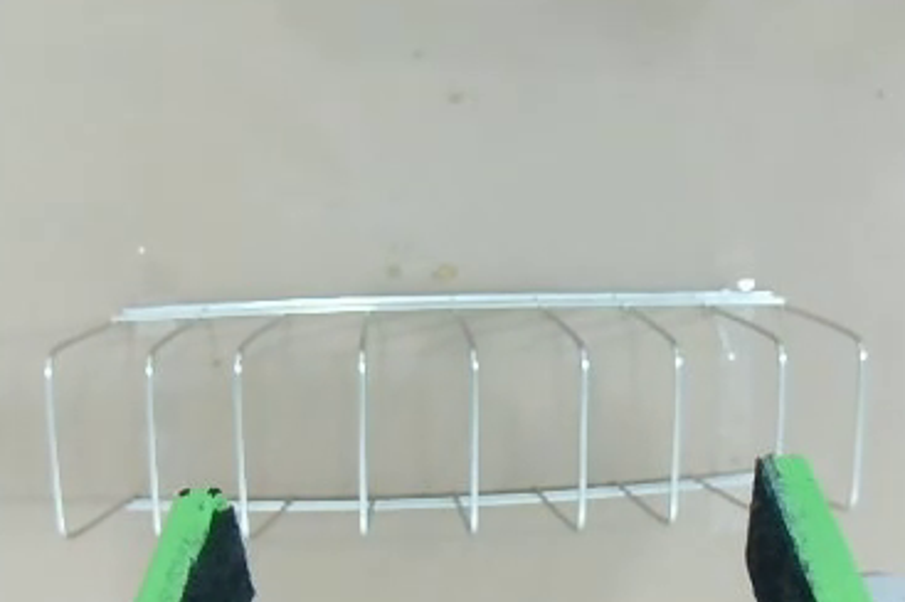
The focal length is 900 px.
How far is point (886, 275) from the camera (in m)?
0.421
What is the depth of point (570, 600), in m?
0.407
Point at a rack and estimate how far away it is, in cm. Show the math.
Position in the image: (472, 324)
Edges: (454, 294), (459, 513)
Size in the image = √((459 - 454)² + (513 - 294)²) = 219 px
Real size ≈ 9.9 cm
Distance = focal length · real size / size in the image = 900 · 9.9 / 219 = 40.7 cm
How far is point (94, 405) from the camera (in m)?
0.375
